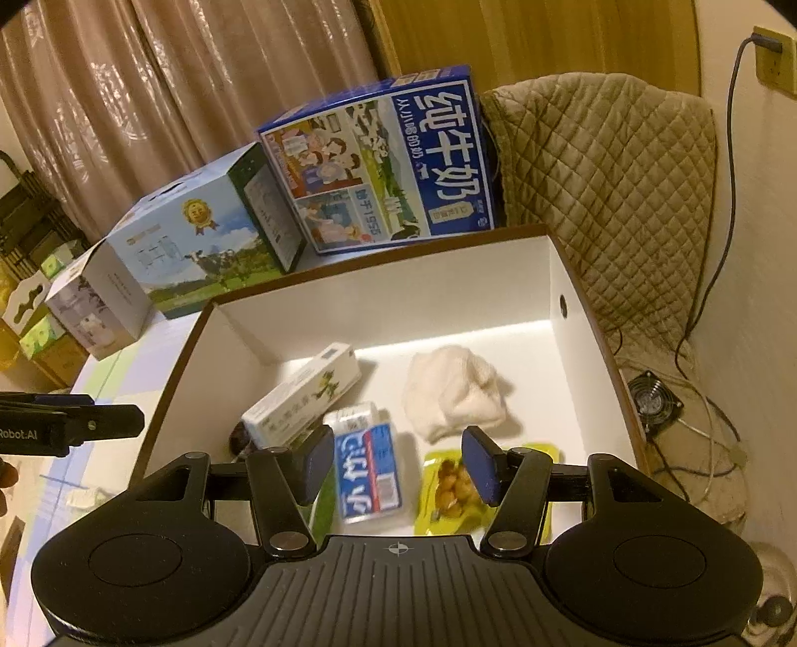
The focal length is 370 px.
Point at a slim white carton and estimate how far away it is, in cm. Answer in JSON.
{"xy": [304, 398], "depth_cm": 31.7}
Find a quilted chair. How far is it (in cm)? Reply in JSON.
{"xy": [608, 199], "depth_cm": 47.2}
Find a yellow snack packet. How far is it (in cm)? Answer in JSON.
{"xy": [449, 488], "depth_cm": 26.7}
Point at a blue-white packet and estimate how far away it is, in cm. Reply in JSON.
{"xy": [369, 468], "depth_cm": 27.9}
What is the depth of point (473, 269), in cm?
31.8
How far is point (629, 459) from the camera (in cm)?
16.3
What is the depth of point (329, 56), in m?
0.979
